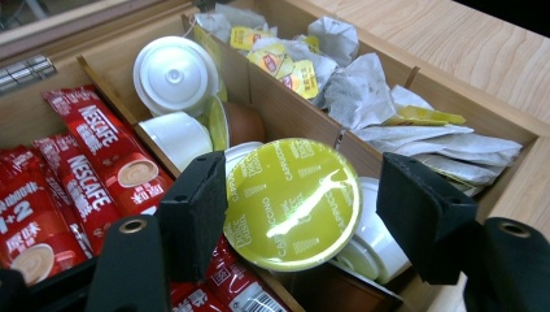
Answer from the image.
Please tell me the depth of the spot at (251, 216) as seen from the camera. (in cm) Leave out the unit.
=> 10
Which one is more in the foreground, the spot at (257, 152) or the spot at (31, 90)?
=> spot at (257, 152)
How far is the yellow-green foil-topped coffee capsule seen at (292, 206) from me, looking through this camera? (in cm) Leave out the unit.
=> 10
Need to know the nearer one: the spot at (454, 291) or the spot at (142, 35).
=> spot at (454, 291)
Is distance camera to the spot at (90, 66) smaller than 30 centimeters?
=> Yes.
Compute the depth of the spot at (234, 64) in camera coordinates. (in cm) Leave out the unit.
=> 17
